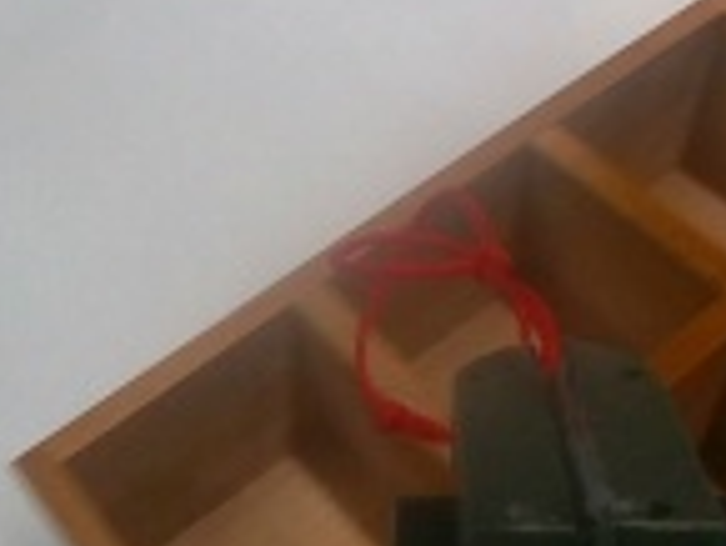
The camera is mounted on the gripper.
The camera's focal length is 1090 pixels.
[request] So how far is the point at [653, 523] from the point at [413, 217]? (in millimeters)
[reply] 150 mm
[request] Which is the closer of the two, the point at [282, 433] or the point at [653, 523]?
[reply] the point at [653, 523]
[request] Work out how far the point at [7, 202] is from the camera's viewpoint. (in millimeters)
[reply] 315 mm
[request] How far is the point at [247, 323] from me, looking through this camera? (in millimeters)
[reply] 213 mm
